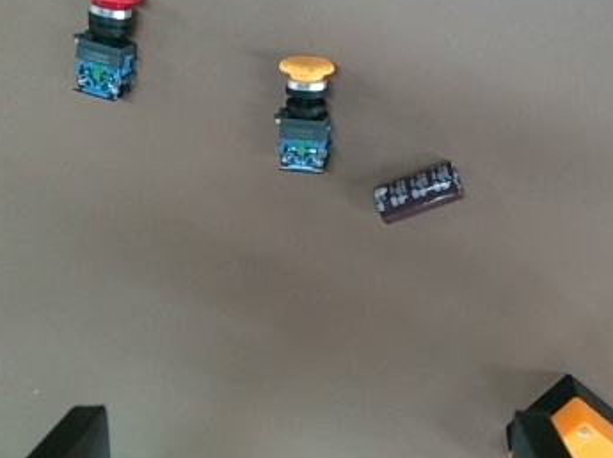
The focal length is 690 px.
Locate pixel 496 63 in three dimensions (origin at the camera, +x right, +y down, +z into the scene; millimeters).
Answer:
(134, -118, 471)

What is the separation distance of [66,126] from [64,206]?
0.223 ft

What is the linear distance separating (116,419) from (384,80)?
1.292 feet

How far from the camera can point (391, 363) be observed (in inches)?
22.78

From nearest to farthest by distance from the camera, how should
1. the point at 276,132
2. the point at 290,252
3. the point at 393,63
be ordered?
the point at 393,63
the point at 276,132
the point at 290,252

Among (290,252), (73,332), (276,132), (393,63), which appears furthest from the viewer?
(73,332)

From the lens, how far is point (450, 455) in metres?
0.60

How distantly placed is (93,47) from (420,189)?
25.3 centimetres

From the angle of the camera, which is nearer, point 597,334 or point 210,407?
point 597,334

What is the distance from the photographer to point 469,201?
0.51 m

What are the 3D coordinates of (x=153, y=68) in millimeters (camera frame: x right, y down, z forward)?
(-113, -121, 516)

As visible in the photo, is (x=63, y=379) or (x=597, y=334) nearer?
(x=597, y=334)

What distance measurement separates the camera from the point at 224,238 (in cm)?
56.1

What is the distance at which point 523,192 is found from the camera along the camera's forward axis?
1.650 ft

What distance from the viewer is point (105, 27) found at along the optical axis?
18.97 inches

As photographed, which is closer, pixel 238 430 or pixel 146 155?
pixel 146 155

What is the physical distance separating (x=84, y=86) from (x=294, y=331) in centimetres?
25.3

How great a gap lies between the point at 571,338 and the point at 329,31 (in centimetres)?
30.7

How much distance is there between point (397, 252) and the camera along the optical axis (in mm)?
540

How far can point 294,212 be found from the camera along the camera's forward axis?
0.54 meters

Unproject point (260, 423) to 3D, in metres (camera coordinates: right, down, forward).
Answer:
(-0.039, 0.170, 0.625)

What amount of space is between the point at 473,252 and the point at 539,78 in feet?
0.47

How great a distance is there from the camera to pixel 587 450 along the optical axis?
0.50 m
